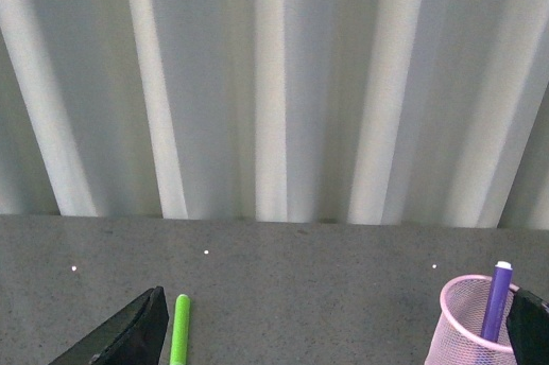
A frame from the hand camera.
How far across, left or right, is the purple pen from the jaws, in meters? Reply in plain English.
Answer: 0.177m right, roughly.
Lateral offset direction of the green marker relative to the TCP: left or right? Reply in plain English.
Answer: Looks like left.
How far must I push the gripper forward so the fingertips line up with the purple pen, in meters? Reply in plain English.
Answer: 0.222m forward.
